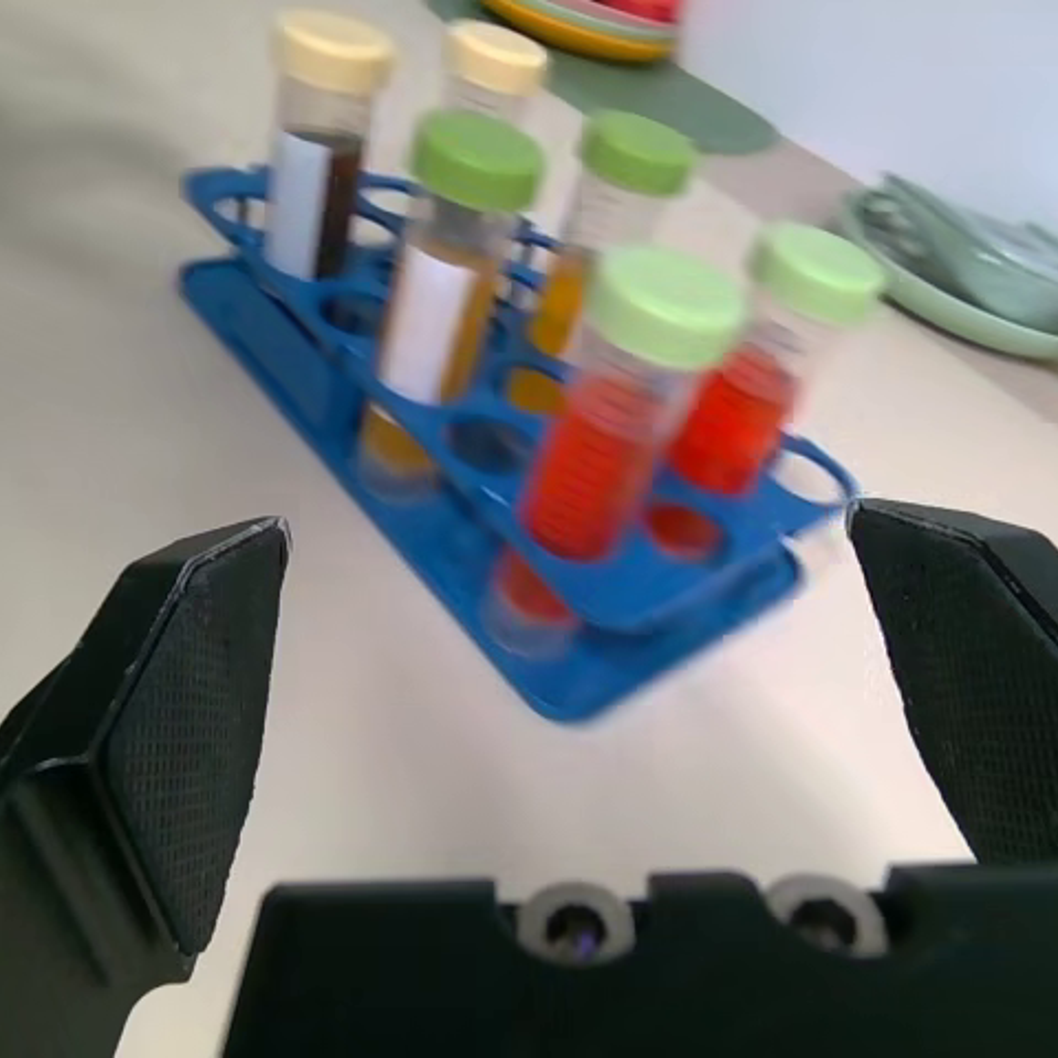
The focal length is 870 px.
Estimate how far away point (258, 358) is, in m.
0.31
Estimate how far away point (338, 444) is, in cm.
28.3
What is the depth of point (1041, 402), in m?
0.50
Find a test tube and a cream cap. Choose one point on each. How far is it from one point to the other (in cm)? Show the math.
Test tube: pixel (666, 314), depth ≈ 17.8 cm
Cream cap: pixel (338, 54), depth ≈ 24.3 cm
Offset across the image ≈ 12.1 cm
Depth offset = 24.3 - 17.8 = 6.5 cm
Total distance = √(offset across the image² + depth offset²) = √(12.1² + 6.5²) = 13.7 cm
